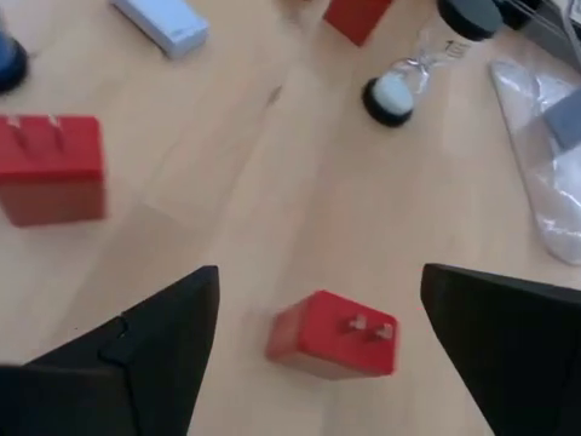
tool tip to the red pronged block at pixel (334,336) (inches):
2.8
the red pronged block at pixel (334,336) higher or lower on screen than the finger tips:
lower
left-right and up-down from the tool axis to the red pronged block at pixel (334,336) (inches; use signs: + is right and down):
0.3, 2.1
